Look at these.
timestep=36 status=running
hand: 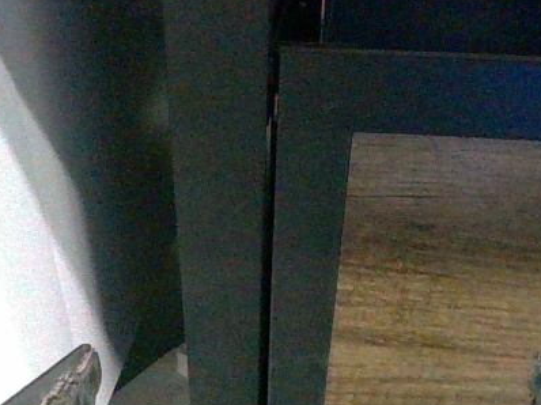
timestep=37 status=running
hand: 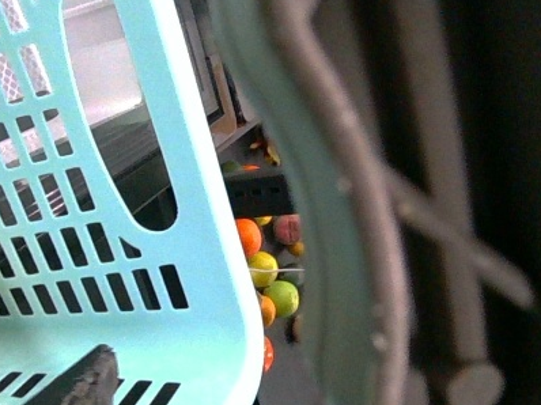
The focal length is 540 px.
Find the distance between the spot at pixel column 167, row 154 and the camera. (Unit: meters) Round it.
0.24
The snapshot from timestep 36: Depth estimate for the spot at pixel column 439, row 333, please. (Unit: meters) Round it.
0.24
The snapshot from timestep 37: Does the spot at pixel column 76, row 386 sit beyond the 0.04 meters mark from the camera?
yes
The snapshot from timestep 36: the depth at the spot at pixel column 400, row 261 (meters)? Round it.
0.22
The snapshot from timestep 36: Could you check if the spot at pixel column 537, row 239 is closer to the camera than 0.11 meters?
no
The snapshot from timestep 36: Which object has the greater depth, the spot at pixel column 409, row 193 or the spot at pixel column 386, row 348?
spot at pixel column 386, row 348
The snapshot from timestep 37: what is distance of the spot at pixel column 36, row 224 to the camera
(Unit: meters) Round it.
0.26
